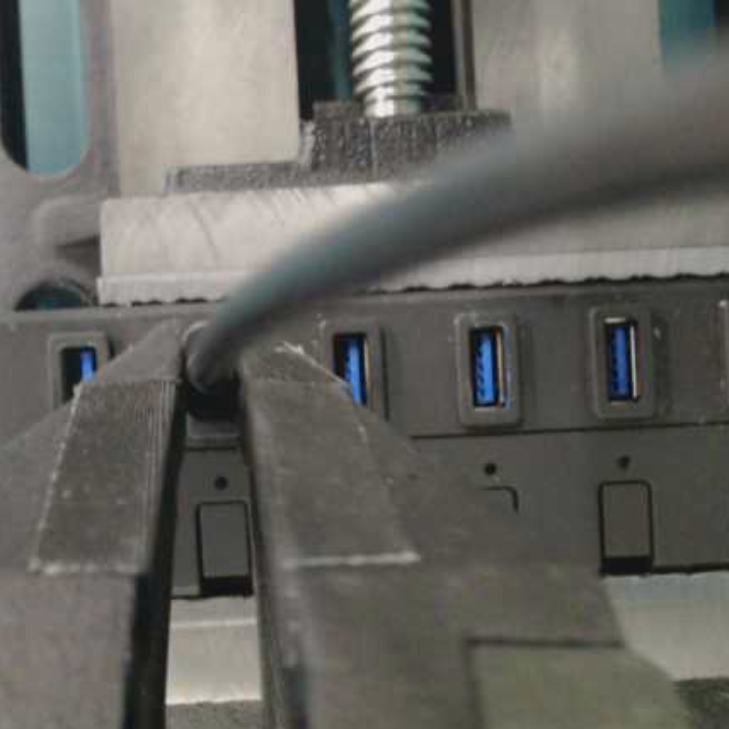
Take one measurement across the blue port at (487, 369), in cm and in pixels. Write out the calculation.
Physical size ≈ 1.2 cm
Edges: (486, 327), (488, 407)
Size in pixels = sqrt((488 - 486)^2 + (407 - 327)^2) = 80 px
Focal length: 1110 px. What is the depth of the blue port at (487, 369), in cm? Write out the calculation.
Depth = focal length * physical size / size in pixels = 1110 * 1.2 / 80 = 16.6 cm
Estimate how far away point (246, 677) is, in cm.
17.1
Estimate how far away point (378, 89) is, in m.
0.183
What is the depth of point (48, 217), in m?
0.214
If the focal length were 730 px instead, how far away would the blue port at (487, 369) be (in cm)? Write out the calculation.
Depth = focal length * physical size / size in pixels = 730 * 1.2 / 80 = 10.9 cm
